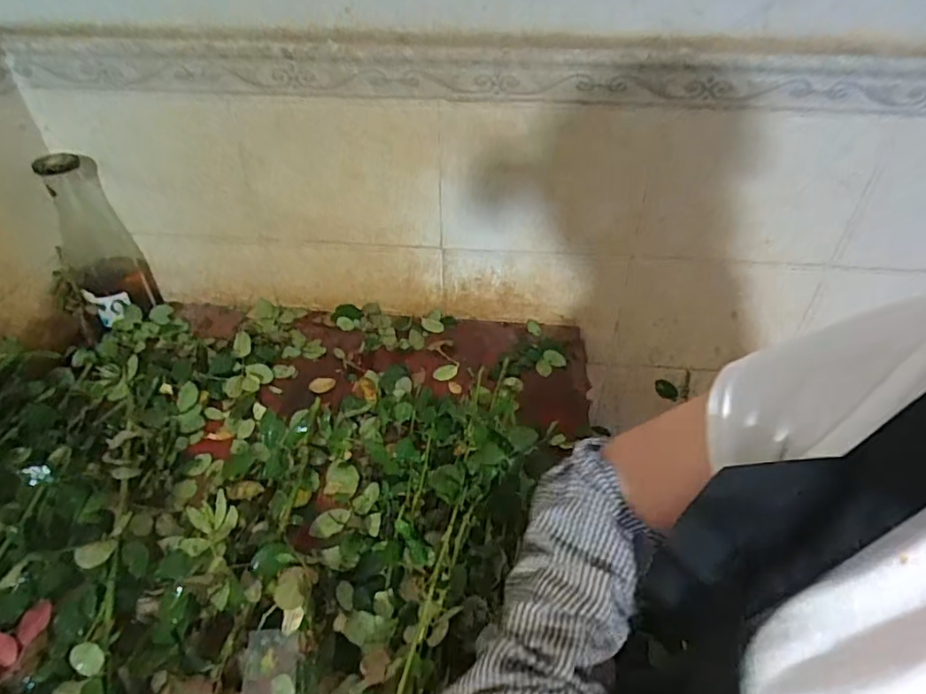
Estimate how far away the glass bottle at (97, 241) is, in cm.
98.8
